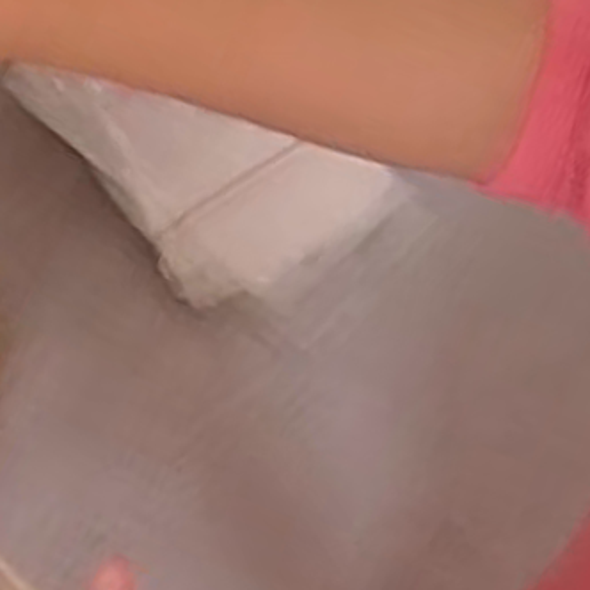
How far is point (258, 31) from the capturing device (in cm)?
34.0

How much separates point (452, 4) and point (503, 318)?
29.7 centimetres

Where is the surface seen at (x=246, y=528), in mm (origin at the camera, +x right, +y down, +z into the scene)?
(-23, 107, 596)

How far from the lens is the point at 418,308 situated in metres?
0.628

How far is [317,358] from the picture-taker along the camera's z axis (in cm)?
62.5

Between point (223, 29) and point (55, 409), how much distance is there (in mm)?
316

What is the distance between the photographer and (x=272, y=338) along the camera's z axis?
24.59 inches

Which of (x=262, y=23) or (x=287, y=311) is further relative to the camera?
(x=287, y=311)

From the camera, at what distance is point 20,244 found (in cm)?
64.2

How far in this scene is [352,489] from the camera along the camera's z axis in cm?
60.9

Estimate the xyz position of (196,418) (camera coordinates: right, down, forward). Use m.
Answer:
(-0.047, 0.059, 0.611)

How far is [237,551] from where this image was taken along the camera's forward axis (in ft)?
1.940

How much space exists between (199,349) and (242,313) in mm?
27

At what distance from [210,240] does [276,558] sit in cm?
15.5

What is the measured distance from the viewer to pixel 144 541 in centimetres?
58.8

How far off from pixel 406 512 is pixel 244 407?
0.091m

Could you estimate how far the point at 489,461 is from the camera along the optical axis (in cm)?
61.4

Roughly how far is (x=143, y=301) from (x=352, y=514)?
0.474 feet

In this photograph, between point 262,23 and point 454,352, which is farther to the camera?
point 454,352

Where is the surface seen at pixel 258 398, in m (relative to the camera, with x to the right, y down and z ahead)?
(-0.018, 0.050, 0.618)
